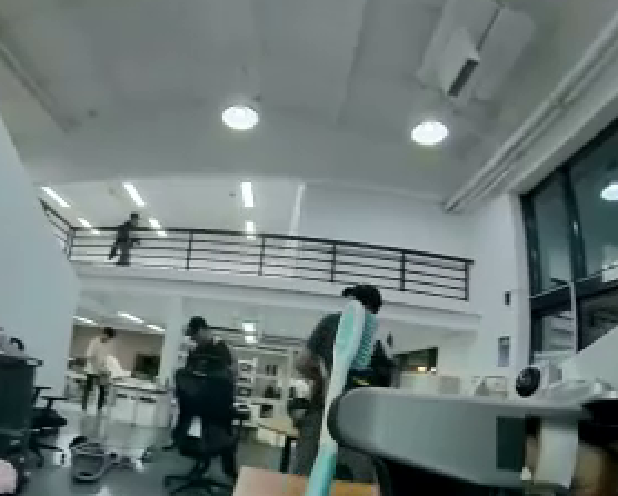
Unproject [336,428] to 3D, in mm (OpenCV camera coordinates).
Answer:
(16, 77, 138)

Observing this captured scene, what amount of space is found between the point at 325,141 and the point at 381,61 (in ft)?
5.795

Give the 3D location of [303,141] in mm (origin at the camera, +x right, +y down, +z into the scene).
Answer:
(-52, -1999, 6592)

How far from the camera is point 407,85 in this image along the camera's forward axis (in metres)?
5.659

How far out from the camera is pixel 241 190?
795.3 cm

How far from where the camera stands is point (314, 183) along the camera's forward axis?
275.25 inches

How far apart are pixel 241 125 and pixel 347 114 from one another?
207.8 cm

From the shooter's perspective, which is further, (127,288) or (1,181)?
(127,288)

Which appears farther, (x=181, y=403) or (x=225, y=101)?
(x=225, y=101)

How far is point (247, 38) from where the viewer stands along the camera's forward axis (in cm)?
502.6

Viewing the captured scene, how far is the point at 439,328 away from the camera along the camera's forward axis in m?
5.866

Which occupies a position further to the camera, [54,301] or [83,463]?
[54,301]

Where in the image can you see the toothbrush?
[327, 445]

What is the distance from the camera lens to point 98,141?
6042 millimetres

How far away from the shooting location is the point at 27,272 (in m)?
2.503

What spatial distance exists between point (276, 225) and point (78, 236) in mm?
4928

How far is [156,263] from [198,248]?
873 millimetres

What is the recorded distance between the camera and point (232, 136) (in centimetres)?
644.4
